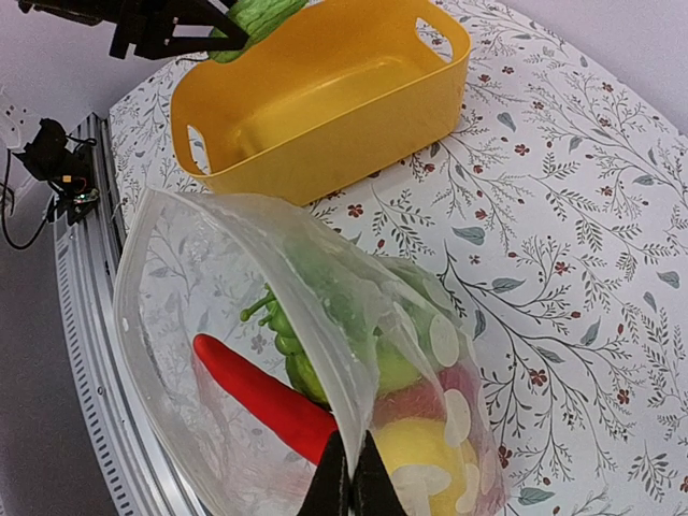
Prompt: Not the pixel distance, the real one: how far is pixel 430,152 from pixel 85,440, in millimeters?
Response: approx. 556 mm

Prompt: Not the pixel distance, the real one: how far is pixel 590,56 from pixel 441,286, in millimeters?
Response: approx. 439 mm

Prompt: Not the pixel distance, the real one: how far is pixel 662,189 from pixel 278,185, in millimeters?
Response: approx. 427 mm

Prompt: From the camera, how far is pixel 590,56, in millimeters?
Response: approx. 408 mm

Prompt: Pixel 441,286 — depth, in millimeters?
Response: approx. 328 mm

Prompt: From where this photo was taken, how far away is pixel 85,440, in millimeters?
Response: approx. 346 mm

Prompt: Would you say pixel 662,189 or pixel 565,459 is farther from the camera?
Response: pixel 662,189

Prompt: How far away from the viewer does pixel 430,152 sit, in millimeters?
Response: approx. 391 mm

